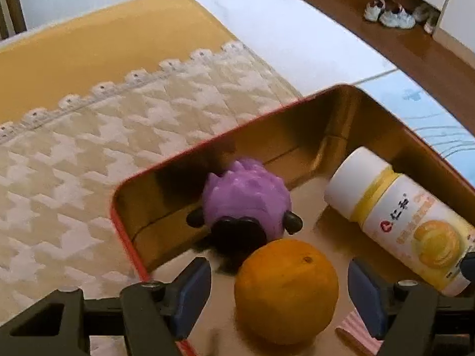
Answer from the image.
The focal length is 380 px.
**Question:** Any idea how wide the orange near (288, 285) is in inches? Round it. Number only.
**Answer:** 2

